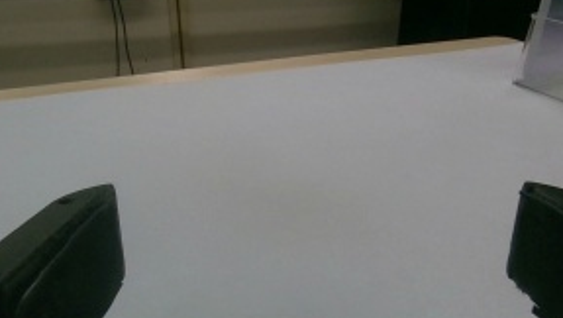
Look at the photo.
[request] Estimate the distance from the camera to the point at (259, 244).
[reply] 237 mm
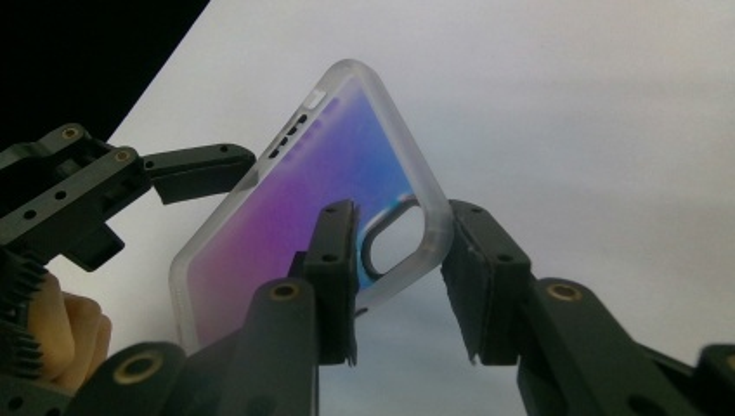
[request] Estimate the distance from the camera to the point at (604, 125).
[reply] 183 mm
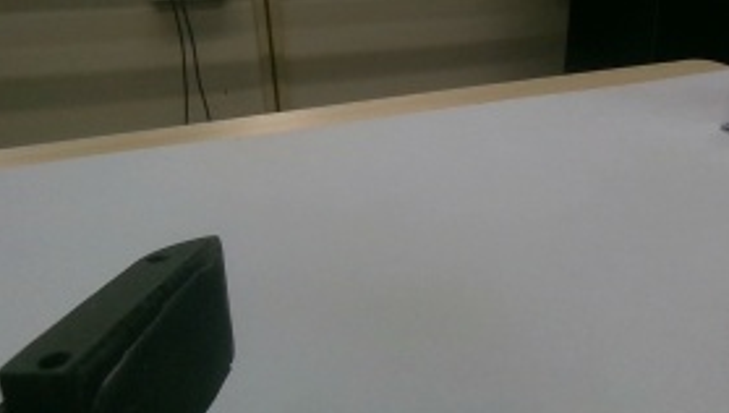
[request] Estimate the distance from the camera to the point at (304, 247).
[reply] 298 mm
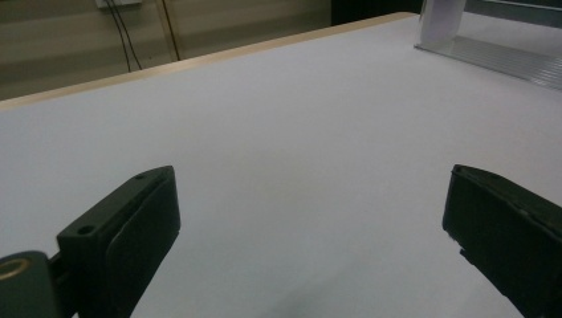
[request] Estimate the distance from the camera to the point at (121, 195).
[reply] 72 mm
